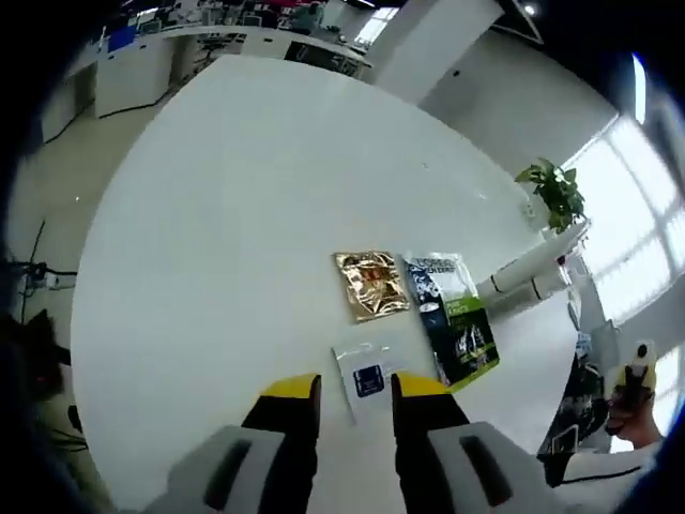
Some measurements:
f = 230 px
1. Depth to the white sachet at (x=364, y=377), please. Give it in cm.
15.9cm
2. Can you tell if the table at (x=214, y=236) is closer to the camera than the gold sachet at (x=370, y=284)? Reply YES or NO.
YES
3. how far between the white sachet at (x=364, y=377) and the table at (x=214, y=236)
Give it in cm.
16.2cm
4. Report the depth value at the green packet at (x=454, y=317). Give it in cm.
22.5cm
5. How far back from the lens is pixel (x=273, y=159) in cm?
22.4cm
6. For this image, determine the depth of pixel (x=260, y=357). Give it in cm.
13.4cm
